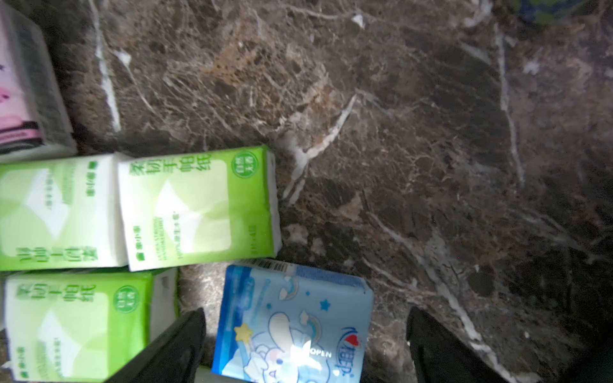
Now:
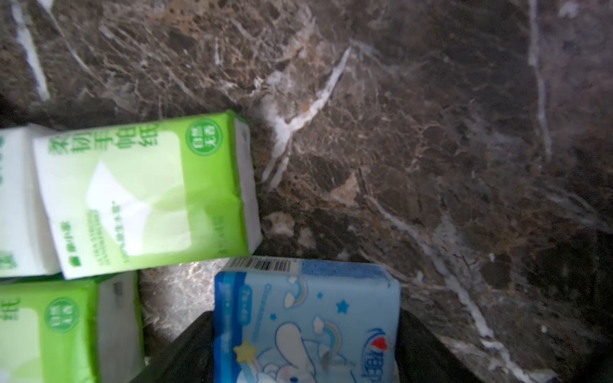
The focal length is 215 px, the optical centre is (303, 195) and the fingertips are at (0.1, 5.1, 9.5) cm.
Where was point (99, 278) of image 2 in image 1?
[155, 271]
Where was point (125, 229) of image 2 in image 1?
[181, 232]
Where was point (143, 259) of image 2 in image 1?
[192, 257]
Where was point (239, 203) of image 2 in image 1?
[268, 215]
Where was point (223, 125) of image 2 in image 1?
[259, 156]
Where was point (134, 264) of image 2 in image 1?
[184, 260]
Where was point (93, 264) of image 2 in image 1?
[154, 259]
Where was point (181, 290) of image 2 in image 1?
[212, 288]
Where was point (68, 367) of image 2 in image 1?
[128, 342]
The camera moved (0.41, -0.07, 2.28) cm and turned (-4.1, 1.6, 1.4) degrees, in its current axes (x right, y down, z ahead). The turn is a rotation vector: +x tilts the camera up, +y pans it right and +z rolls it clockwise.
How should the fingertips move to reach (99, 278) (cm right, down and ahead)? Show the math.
Match in image 1: (155, 271)
Lens distortion: small
Corrected for the turn = (155, 271) rotated by (4.1, -1.6, -1.4) degrees = (151, 259)
Disparity in x = 151 - 99 = 52 px
Pixels from centre = 151 - 303 = -152 px
Depth = (focal length * move right - pixels from centre * move ahead) / disparity = (215 * 0.41 - (-152) * 2.28) / 52 = (88.15 - (-346.56)) / 52 = 434.71 / 52 = 8.4 cm
Right of the camera: about -8.0 cm
Down from the camera: about 3.0 cm
From the fingertips = (right, down, depth) - fingertips = (-8.0, 3.0, 8.4) - (0.1, 5.1, 9.5) = (-8.1, -2.1, -1.1) cm
Between the fingers? no
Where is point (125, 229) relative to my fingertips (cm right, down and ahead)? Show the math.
Match in image 1: (181, 232)
Lens distortion: small
Corrected for the turn = (181, 232) rotated by (4.1, -1.6, -1.4) degrees = (175, 220)
Disparity in x = 175 - 125 = 50 px
Pixels from centre = 175 - 303 = -128 px
Depth = (focal length * move right - pixels from centre * move ahead) / disparity = (215 * 0.41 - (-128) * 2.28) / 50 = (88.15 - (-291.84)) / 50 = 379.99 / 50 = 7.6 cm
Right of the camera = (x - centre x) * depth / focal length = (125 - 303) * 7.6 / 215 = -6.3 cm
Down from the camera = (y - centre y) * depth / focal length = (229 - 195) * 7.6 / 215 = 1.2 cm
From the fingertips = (right, down, depth) - fingertips = (-6.3, 1.2, 7.6) - (0.1, 5.1, 9.5) = (-6.4, -3.9, -1.9) cm
Between the fingers? no
